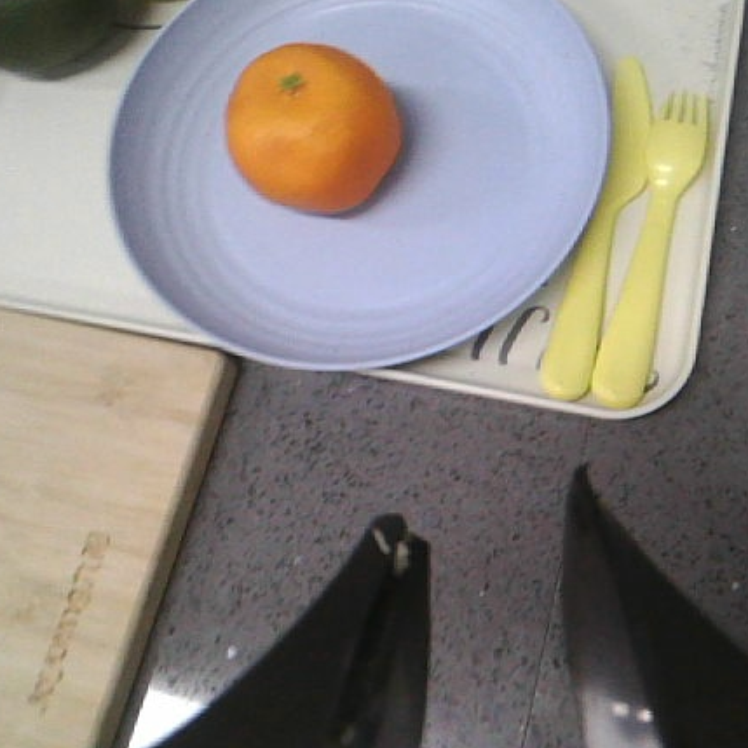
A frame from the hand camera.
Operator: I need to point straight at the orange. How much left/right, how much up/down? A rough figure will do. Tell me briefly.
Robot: 68mm left and 31mm up to line up with the orange.
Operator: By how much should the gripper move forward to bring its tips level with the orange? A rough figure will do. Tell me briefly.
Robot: 250mm or so.
